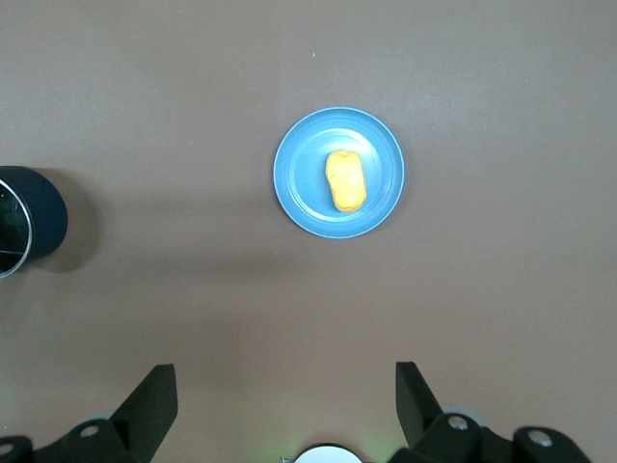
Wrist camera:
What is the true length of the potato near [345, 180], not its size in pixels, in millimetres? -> about 90 millimetres
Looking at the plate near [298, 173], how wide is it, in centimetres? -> about 19.9 centimetres
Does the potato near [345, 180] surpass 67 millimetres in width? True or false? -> false
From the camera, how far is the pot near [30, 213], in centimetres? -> about 54.0 centimetres
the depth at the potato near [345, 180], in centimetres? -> about 53.8 centimetres
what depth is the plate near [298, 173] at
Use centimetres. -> about 58.3 centimetres
